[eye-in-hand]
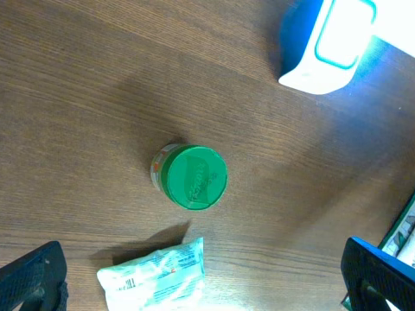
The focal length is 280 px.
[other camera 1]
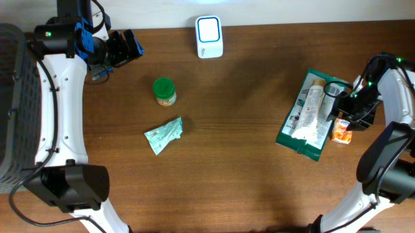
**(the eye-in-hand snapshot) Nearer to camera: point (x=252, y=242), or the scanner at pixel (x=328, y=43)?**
It looks like the scanner at pixel (x=328, y=43) is nearer.

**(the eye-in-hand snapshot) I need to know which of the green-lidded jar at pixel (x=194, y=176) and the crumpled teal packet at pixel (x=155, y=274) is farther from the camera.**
Probably the crumpled teal packet.

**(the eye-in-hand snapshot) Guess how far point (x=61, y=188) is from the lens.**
Roughly 31 cm from the viewpoint.

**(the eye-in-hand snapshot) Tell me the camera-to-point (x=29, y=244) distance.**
About 30 cm.

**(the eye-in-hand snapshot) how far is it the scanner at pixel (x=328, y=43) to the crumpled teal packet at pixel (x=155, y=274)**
35 cm or so.

